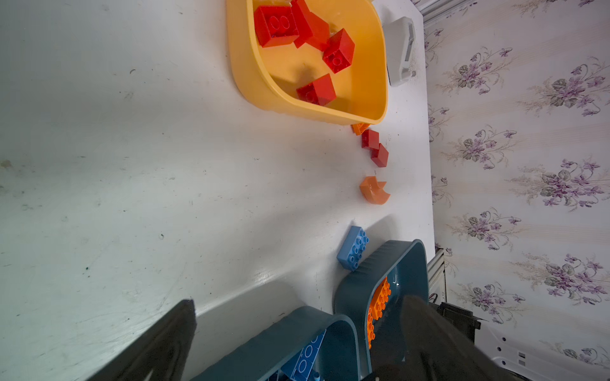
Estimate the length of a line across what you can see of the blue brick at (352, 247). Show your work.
Real size ≈ 6.8 cm
Endpoints: (344, 267), (361, 228)
Size in the image = √((361 − 344)² + (267 − 228)²) = 43 px
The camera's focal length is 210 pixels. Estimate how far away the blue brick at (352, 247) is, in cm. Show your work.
Depth = focal length × real size ÷ size in the image = 210 × 6.8 ÷ 43 = 33.2 cm
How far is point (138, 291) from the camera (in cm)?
17.6
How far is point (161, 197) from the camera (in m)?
0.187
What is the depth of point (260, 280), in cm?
25.3
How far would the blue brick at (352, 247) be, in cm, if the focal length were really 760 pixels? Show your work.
Depth = focal length × real size ÷ size in the image = 760 × 6.8 ÷ 43 = 120.2 cm
